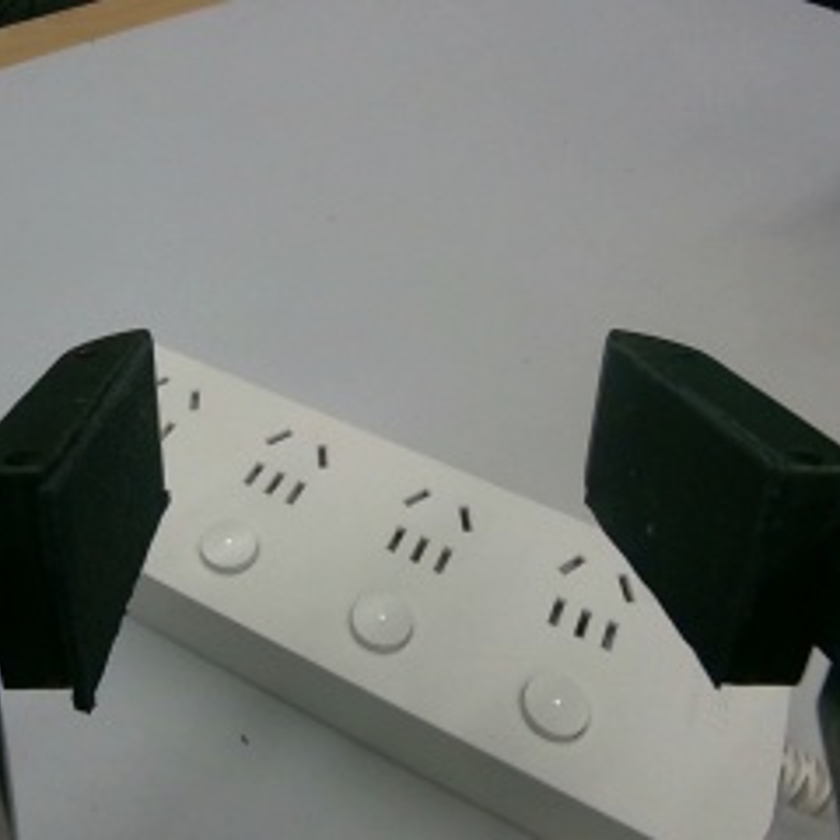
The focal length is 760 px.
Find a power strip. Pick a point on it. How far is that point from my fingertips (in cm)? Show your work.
Where the fingertips would meet: pixel (359, 387), depth ≈ 10.8 cm
Power strip: pixel (442, 614), depth ≈ 18.0 cm
Ahead = object depth − fingertip depth = 18.0 − 10.8 = 7.2 cm
Right of the fingertips ≈ 2.3 cm
Down from the fingertips ≈ 5.1 cm
Total distance = √(ahead² + right² + down²) = √(7.2² + 2.3² + 5.1²) = 9.1 cm
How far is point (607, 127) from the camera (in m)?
0.39
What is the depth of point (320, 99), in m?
0.41
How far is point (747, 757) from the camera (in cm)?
16.0
